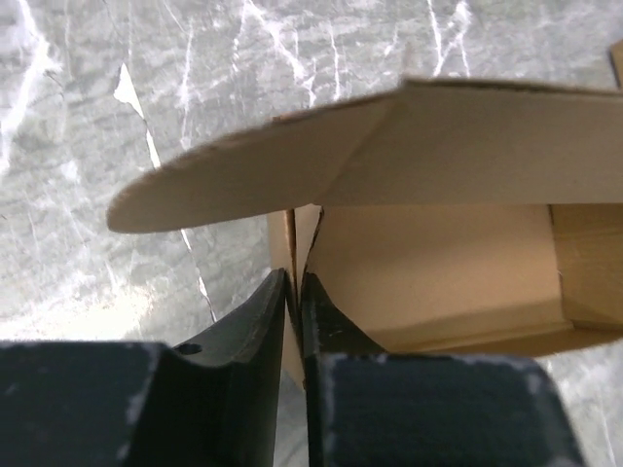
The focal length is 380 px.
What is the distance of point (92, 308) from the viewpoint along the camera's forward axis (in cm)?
16.7

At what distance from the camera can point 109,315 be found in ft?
0.551

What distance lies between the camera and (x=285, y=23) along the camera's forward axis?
225mm

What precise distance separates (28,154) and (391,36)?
21.7 cm

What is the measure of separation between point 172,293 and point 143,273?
0.052 ft

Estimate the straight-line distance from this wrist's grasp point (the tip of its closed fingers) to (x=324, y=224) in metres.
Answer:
0.057

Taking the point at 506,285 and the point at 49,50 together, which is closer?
the point at 49,50

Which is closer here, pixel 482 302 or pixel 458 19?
pixel 482 302

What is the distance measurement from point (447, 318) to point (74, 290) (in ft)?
0.613

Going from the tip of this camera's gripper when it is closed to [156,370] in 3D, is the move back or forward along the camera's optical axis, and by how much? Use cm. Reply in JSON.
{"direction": "back", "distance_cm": 11.0}

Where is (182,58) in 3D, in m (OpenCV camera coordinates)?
(-0.068, -0.094, 0.202)

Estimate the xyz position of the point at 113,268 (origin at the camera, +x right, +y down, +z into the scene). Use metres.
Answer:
(-0.089, 0.015, 0.172)

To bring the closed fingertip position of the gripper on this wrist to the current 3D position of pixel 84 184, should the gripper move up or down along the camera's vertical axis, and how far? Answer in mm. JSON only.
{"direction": "up", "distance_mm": 42}

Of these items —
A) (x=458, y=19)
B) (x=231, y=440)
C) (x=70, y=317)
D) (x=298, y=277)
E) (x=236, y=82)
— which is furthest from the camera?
(x=458, y=19)

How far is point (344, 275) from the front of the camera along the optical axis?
199mm

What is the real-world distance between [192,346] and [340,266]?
0.423 ft

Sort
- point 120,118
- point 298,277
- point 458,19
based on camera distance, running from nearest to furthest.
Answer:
point 298,277 → point 120,118 → point 458,19

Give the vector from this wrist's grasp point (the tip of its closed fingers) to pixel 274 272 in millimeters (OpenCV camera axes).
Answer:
(-8, -4, -8)

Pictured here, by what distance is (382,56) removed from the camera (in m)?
0.240

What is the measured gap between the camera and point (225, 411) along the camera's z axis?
0.061m

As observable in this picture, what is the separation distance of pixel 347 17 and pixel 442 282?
17.4 centimetres

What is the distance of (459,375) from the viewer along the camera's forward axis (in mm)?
32

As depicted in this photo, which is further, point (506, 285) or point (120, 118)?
point (506, 285)

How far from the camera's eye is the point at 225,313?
183mm

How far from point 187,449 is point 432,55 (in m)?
0.270

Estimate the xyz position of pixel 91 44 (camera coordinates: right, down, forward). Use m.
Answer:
(-0.110, -0.096, 0.189)

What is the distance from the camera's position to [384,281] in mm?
204
